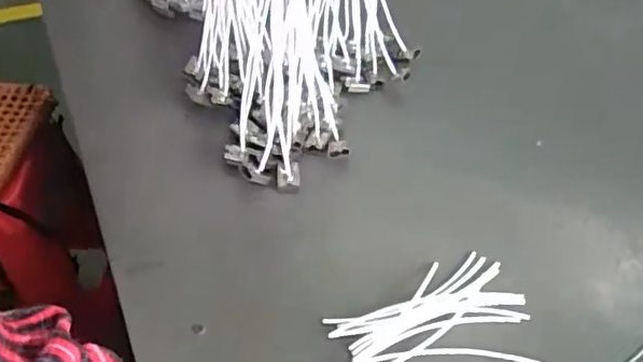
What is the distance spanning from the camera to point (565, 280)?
64.7 cm

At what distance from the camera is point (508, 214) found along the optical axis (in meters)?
0.73

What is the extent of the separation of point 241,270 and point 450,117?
1.638ft

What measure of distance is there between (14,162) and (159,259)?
1.708 ft

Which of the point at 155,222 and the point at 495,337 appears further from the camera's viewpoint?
the point at 155,222

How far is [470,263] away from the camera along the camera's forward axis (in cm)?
65.5

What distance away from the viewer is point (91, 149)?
82.0 centimetres

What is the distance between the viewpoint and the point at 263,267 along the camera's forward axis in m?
0.66

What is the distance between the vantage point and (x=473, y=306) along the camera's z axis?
615 mm

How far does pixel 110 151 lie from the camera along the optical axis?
81.7cm

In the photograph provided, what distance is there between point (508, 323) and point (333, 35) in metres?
0.47

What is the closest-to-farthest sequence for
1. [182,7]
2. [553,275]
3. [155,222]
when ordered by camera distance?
[553,275] → [155,222] → [182,7]

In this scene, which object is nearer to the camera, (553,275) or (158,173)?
(553,275)

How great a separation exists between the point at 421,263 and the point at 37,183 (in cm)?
69.8

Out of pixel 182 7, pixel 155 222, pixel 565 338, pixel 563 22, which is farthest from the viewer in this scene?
pixel 563 22

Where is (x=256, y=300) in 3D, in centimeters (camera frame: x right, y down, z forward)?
(-6.6, 12.3, 63.0)

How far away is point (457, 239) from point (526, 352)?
0.15 m

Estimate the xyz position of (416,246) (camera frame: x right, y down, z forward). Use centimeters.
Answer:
(10.5, 7.3, 68.1)

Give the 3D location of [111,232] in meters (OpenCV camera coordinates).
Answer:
(-0.236, 0.060, 0.706)

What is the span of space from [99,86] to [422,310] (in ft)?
1.86

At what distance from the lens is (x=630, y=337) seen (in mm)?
592

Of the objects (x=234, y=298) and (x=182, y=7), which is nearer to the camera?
(x=234, y=298)

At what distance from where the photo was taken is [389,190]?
0.75 metres
